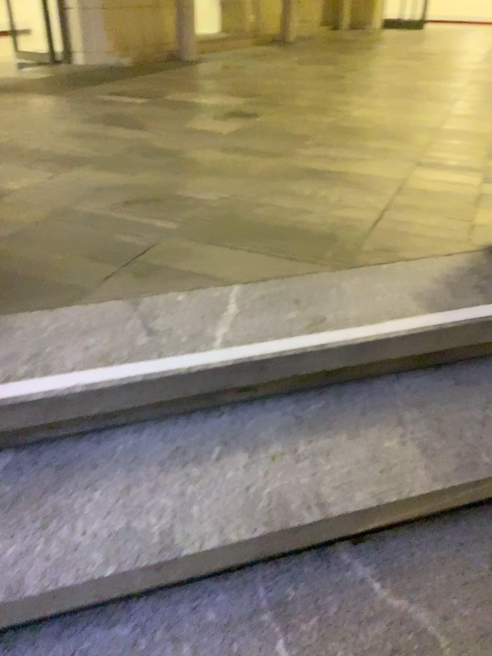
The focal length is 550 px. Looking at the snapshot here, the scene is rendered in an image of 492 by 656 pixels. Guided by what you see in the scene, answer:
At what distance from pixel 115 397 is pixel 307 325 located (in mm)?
487

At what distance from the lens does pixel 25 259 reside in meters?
1.65

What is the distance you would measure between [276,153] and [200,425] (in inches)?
73.1

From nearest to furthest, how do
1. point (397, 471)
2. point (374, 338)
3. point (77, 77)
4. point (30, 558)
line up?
point (30, 558) → point (397, 471) → point (374, 338) → point (77, 77)

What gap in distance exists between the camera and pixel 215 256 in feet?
5.52

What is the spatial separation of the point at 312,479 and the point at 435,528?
0.32 metres

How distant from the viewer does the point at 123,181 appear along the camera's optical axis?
229 centimetres

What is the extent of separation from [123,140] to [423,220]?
67.0 inches

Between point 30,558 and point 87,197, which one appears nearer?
point 30,558

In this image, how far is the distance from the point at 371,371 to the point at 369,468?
0.33m

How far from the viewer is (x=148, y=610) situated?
3.41 ft

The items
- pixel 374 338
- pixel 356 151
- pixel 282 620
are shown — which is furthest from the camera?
pixel 356 151

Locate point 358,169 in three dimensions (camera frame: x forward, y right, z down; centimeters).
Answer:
(253, 53, -70)

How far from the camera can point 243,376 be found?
1237mm

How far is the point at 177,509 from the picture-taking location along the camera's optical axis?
105 centimetres

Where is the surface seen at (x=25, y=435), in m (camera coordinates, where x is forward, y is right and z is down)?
(1.20, -0.48, 0.25)

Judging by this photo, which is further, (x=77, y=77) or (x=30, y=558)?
(x=77, y=77)

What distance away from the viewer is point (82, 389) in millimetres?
1131

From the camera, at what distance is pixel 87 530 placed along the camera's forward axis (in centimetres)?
101

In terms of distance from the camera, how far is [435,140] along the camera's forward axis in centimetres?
308

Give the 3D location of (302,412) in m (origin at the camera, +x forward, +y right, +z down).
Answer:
(1.30, 0.14, 0.22)

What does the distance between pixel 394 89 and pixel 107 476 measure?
174 inches

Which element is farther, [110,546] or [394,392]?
[394,392]
